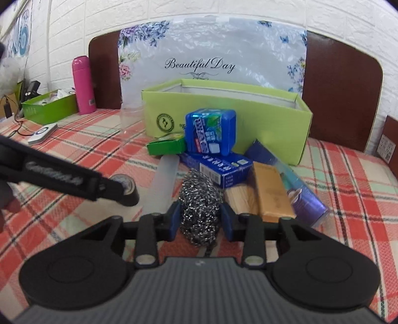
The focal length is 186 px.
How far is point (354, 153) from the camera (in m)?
0.301
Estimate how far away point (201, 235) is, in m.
0.124
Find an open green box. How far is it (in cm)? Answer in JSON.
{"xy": [274, 125], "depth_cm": 24.3}
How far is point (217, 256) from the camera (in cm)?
14.8
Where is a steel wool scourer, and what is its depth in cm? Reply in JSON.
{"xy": [200, 212], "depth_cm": 12.7}
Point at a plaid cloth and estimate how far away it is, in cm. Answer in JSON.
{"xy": [348, 174], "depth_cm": 24.2}
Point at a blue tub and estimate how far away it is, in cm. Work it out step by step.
Position in the image: (210, 132)
Opposite edges: (184, 131), (236, 133)
Apparent size = √((236 − 184)² + (133 − 131)²) = 52 px
True size ≈ 6.8 cm
Distance = focal length × true size ÷ apparent size = 186 × 6.8 ÷ 52 = 24.3 cm
